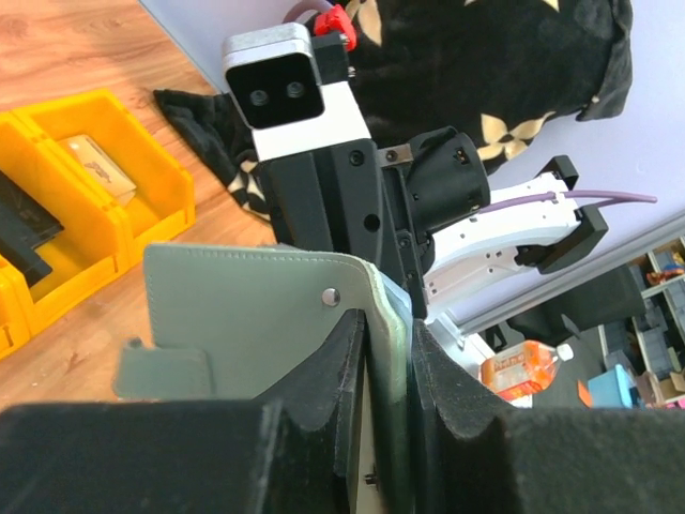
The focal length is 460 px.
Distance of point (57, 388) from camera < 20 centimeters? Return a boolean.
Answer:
false
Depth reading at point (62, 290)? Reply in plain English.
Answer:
In camera coordinates, point (62, 290) has a depth of 46.0 centimeters.
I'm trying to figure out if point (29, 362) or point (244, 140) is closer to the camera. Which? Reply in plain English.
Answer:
Depth-wise, of point (29, 362) and point (244, 140), the nearer is point (29, 362).
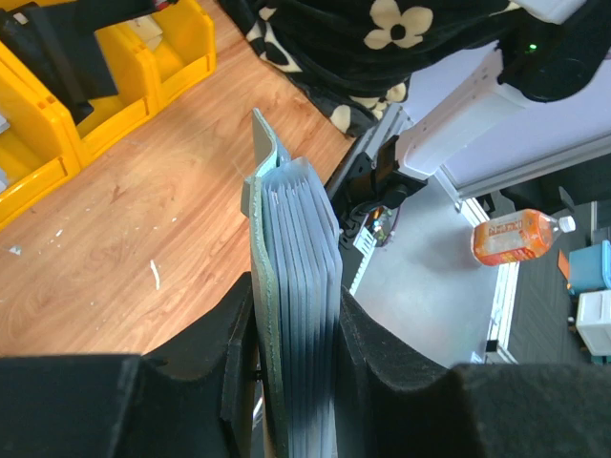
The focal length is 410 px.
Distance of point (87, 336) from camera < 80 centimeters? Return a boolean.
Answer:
true
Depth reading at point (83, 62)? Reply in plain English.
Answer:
In camera coordinates, point (83, 62) has a depth of 38.3 centimeters.
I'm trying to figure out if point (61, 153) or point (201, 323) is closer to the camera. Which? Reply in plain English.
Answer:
Depth-wise, of point (61, 153) and point (201, 323), the nearer is point (201, 323).
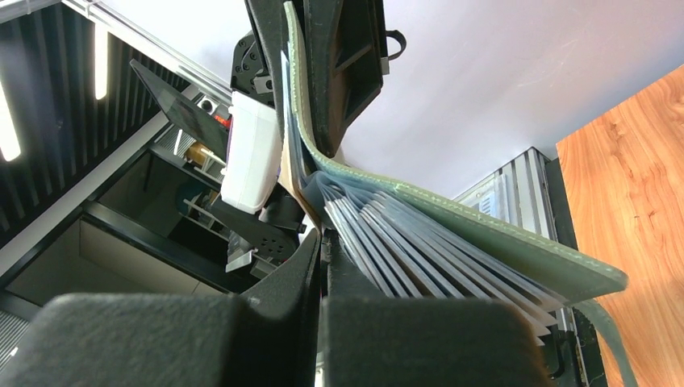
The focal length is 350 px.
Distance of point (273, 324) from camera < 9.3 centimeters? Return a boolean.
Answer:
true
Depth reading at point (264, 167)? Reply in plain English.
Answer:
In camera coordinates, point (264, 167) has a depth of 39.6 centimeters.
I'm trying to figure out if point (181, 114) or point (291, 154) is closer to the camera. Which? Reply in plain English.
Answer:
Depth-wise, of point (181, 114) and point (291, 154), the nearer is point (291, 154).
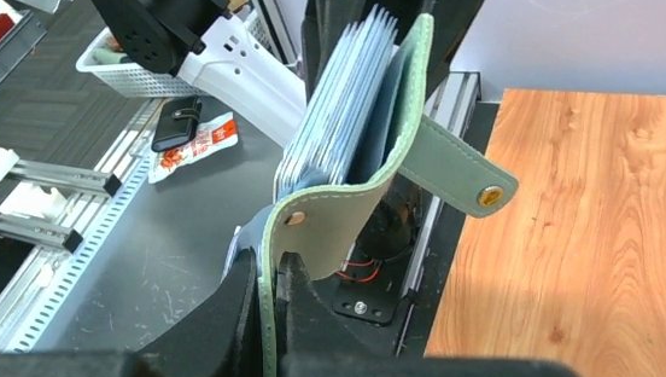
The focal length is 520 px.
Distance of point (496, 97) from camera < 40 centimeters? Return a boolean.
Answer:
false
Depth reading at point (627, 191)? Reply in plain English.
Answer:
In camera coordinates, point (627, 191) has a depth of 59.0 centimeters.
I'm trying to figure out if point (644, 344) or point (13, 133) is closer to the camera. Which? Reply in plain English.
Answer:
Depth-wise, of point (644, 344) and point (13, 133), the nearer is point (644, 344).
